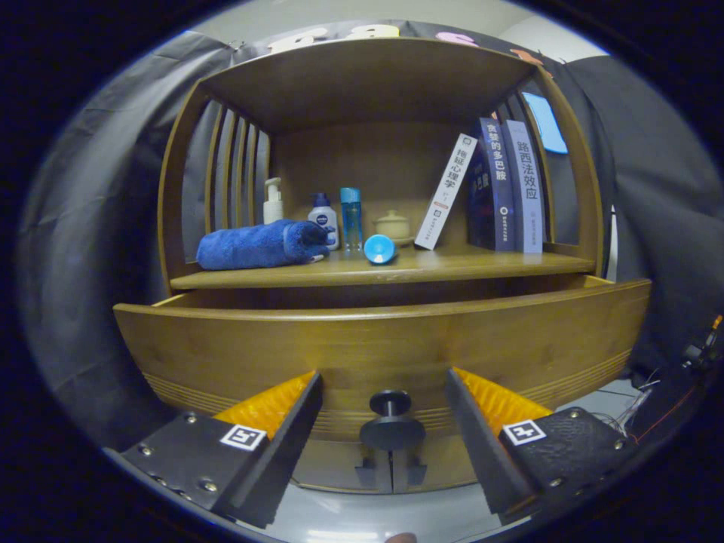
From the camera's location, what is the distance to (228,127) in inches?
13.43

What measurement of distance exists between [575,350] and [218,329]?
0.27 meters

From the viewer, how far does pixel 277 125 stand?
1.545ft

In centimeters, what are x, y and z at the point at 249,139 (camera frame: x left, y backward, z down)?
(26.4, -44.2, -34.4)

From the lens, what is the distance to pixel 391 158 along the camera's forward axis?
0.52m

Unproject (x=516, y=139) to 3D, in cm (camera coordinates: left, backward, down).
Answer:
(-22.6, -26.9, -23.6)

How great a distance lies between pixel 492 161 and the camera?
1.026ft

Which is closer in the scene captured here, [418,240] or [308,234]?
[308,234]

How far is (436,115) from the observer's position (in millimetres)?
456

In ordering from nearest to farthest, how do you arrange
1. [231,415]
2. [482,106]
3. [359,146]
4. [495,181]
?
[231,415] < [495,181] < [482,106] < [359,146]

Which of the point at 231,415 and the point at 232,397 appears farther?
the point at 232,397

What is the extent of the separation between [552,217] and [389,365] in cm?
34.3

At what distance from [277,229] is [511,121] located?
0.40 metres

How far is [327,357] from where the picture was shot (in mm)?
141

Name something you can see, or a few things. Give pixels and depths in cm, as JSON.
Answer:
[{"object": "drawer", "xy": [378, 354], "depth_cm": 13.8}, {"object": "small lidded jar", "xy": [394, 225], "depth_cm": 44.6}, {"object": "countertop", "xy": [424, 268], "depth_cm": 23.0}]

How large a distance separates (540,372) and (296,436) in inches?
6.74

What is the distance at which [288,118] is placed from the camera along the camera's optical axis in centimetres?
44.2

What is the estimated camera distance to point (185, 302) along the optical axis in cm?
24.3
